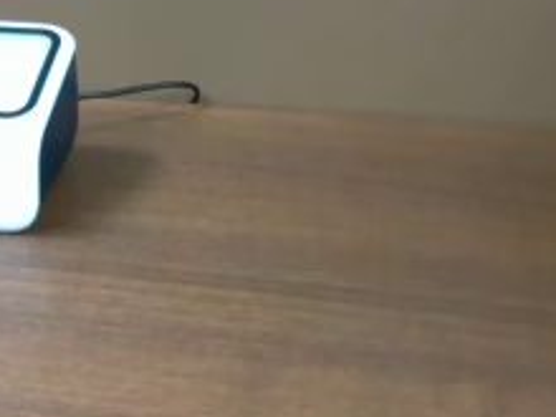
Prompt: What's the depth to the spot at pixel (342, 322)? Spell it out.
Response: forty-one centimetres

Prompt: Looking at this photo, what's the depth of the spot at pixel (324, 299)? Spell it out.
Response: forty-two centimetres

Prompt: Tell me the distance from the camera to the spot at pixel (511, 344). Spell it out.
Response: forty centimetres

